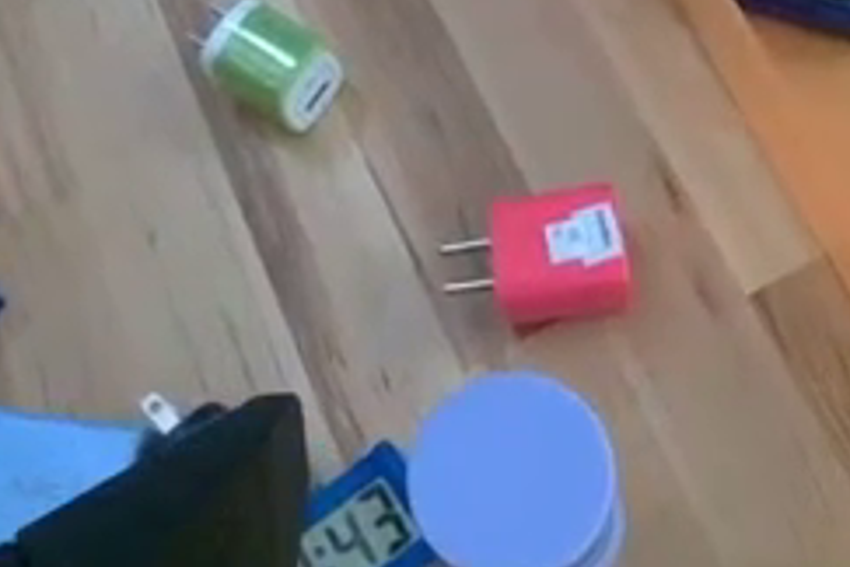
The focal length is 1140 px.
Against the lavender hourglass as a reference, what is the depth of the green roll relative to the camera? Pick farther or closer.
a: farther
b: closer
a

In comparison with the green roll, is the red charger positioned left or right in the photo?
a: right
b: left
a

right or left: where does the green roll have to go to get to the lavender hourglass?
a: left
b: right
b

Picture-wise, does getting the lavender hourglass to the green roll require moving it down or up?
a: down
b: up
b

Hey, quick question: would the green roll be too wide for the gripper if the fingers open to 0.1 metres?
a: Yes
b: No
b

